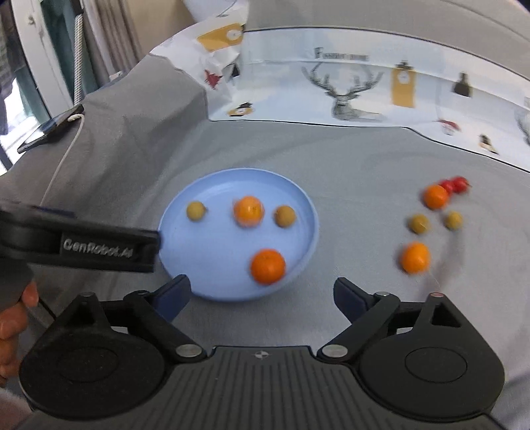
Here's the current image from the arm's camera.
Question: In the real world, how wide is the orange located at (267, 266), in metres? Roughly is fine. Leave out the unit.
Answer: 0.04

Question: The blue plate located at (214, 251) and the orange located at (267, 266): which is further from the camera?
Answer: blue plate

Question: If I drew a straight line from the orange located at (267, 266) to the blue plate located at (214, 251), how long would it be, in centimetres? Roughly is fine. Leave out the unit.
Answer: 8

